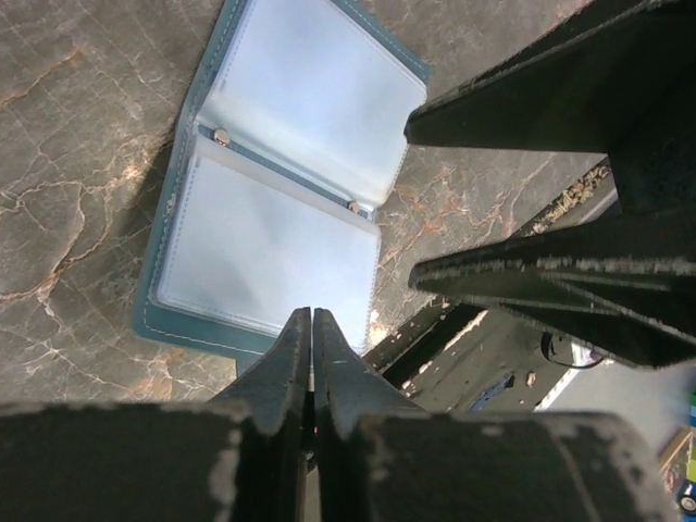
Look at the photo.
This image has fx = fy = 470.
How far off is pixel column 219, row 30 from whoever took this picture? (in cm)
17.1 centimetres
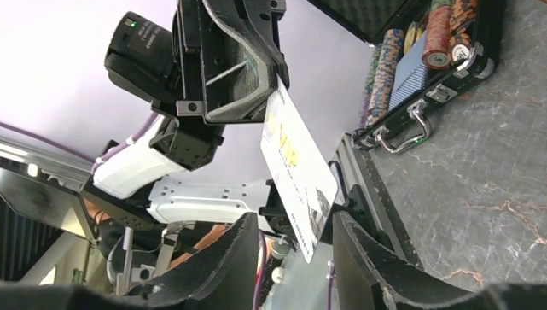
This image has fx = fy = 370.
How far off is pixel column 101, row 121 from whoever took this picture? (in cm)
81.4 centimetres
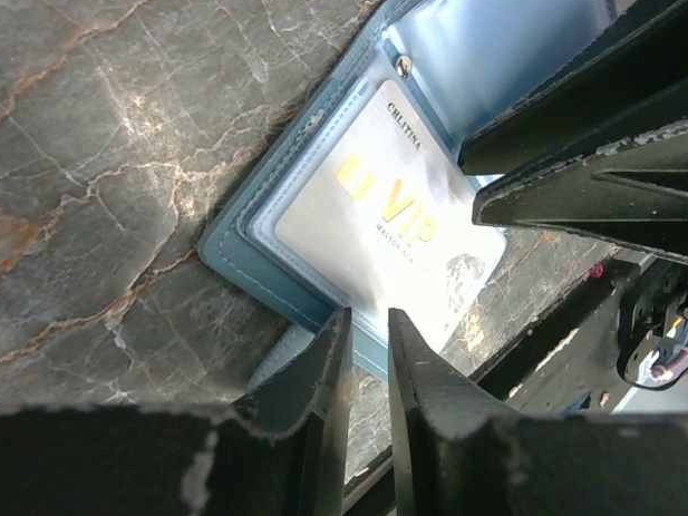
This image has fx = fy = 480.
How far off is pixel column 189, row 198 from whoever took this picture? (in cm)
11.9 centimetres
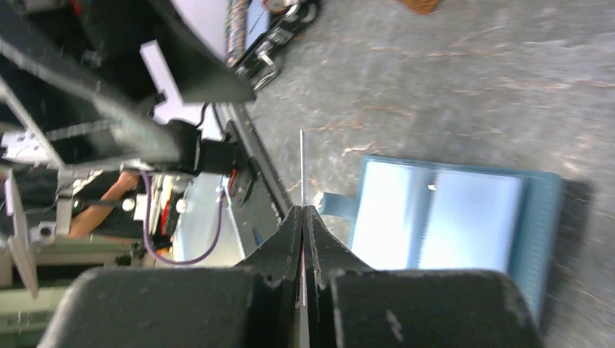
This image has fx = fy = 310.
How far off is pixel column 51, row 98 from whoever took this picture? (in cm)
17.2 centimetres
